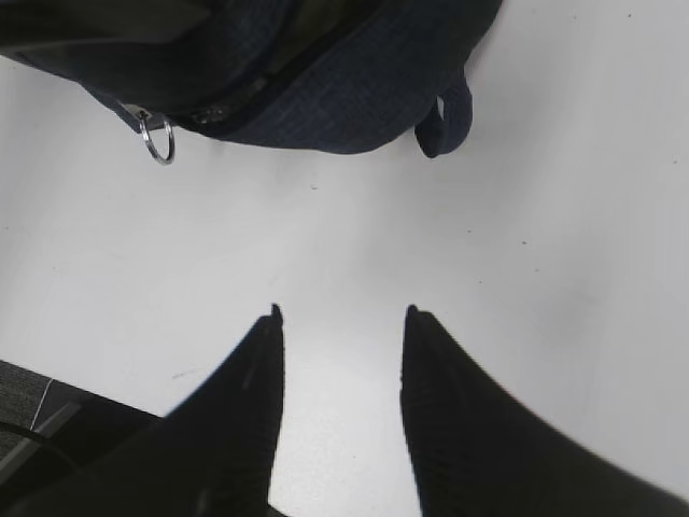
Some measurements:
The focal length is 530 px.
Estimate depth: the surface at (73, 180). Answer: 30.3 cm.
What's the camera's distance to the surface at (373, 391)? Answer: 27.9 cm.
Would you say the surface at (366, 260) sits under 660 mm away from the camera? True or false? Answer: True.
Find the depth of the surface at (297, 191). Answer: 29.5 cm.
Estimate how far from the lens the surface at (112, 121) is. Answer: 30.6 cm.
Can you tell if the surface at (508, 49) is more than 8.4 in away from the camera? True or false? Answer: True.
